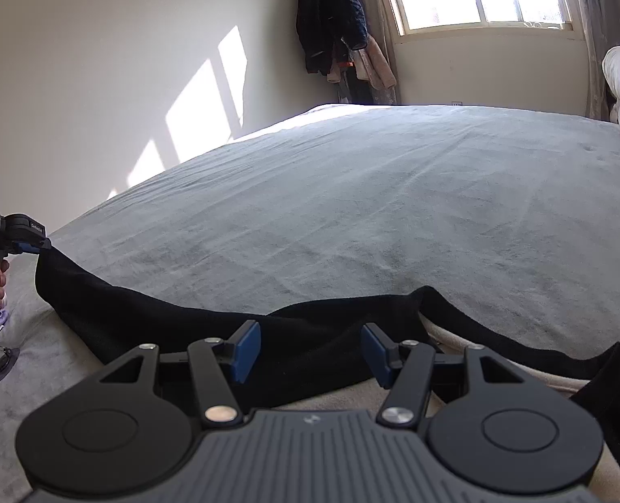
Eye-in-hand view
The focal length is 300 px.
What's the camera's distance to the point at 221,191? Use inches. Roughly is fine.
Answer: around 23 inches
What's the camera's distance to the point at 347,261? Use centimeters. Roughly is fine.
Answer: around 28 centimeters
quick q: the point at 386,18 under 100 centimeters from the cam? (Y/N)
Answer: N
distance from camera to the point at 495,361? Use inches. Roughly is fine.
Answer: around 3 inches
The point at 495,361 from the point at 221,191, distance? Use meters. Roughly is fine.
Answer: around 0.58 meters
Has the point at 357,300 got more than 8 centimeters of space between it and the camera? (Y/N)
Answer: Y
